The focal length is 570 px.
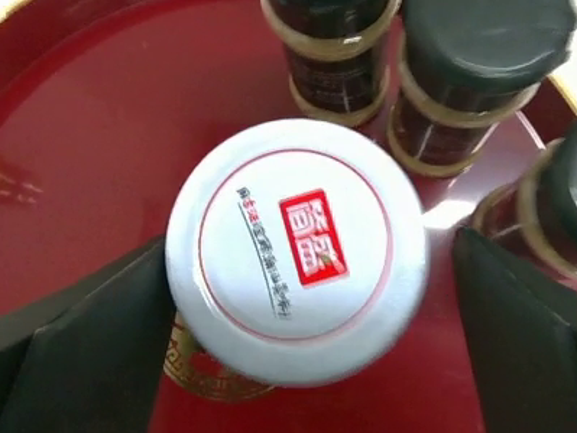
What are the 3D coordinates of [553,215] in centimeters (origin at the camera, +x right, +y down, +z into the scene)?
(5.9, 0.0, 12.2)

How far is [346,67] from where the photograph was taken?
174 mm

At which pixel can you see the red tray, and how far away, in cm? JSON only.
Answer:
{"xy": [15, 153], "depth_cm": 25.1}

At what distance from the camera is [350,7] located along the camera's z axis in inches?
5.36

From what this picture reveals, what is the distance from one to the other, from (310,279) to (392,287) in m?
0.02

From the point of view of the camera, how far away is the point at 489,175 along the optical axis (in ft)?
0.73

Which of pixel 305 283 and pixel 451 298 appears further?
pixel 451 298

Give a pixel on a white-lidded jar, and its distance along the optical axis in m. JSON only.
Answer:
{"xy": [297, 250], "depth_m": 0.132}

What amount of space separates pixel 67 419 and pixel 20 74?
0.20 m

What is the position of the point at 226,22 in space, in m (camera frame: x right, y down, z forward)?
(-0.027, -0.085, 0.247)

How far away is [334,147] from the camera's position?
0.13 metres

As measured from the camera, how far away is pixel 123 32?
0.829ft

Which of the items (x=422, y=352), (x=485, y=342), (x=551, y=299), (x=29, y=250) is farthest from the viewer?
(x=29, y=250)

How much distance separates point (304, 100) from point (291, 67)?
0.089 ft

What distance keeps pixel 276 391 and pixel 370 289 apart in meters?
0.11

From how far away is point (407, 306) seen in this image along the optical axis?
128 mm

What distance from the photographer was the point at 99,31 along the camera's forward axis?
0.831 feet

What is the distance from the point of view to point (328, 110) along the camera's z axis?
21.8cm

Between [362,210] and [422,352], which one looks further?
[422,352]
